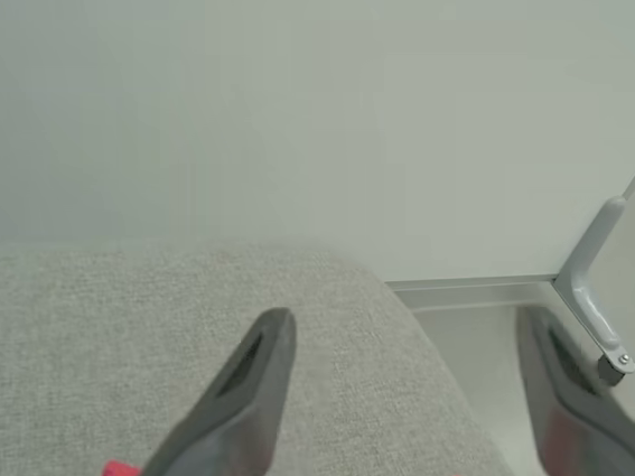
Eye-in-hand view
Input: The spot at pixel (264, 390) or the spot at pixel (512, 30): which one is farther away from the camera?
[A] the spot at pixel (512, 30)
[B] the spot at pixel (264, 390)
Output: [A]
Input: For this image, determine the depth of the spot at pixel (454, 175).
[A] 1902 mm
[B] 3160 mm
[C] 689 mm
[D] 1145 mm
Output: [C]
Input: Give me the range from the camera to the spot at pixel (78, 38).
[A] 486 mm
[B] 319 mm
Output: [A]
